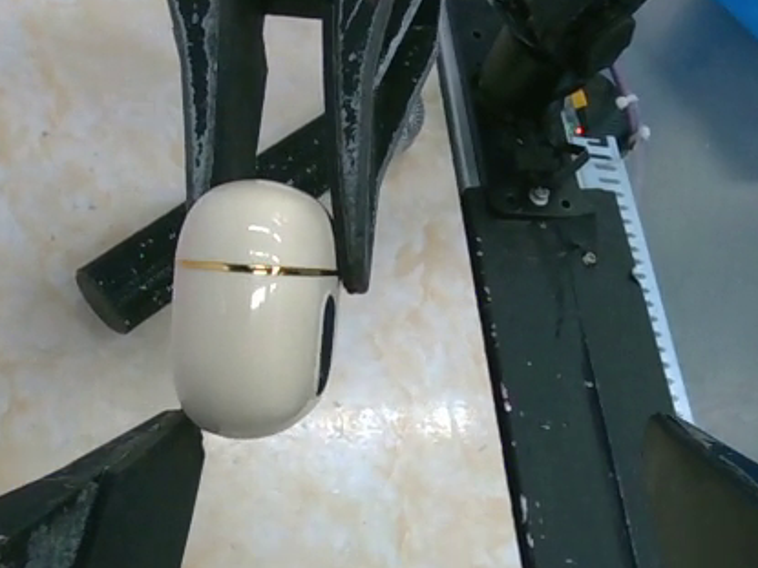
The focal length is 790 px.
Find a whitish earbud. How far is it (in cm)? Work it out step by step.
Pixel: (254, 302)
Edges: (250, 438), (259, 180)
Span in the image = sqrt((259 - 250)^2 + (438 - 180)^2) = 258 px
True span ≈ 4.2 cm
Distance from the camera = focal length * true span / span in the image = 790 * 4.2 / 258 = 12.9 cm
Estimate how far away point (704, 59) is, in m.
0.659
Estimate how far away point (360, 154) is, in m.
0.147
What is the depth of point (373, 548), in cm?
40.1
